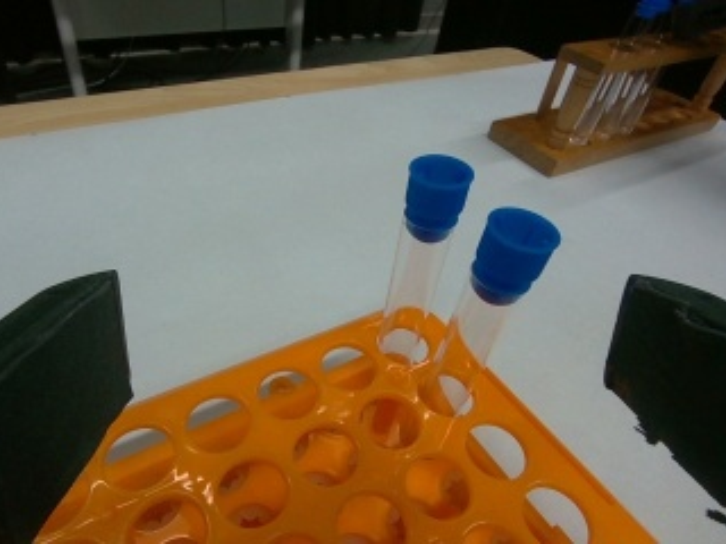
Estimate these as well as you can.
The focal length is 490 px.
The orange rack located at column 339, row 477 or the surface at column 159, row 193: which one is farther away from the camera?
The surface at column 159, row 193
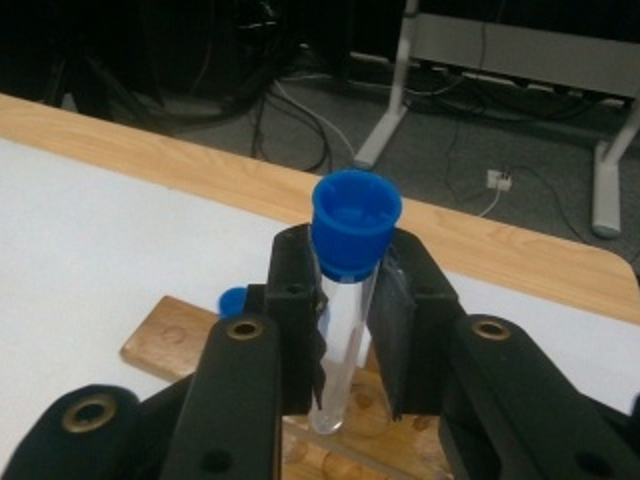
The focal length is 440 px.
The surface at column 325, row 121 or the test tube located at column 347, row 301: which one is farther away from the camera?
The surface at column 325, row 121
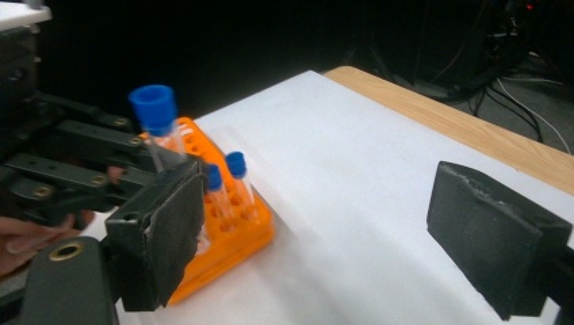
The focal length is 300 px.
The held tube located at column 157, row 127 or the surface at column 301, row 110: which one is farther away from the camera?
The surface at column 301, row 110
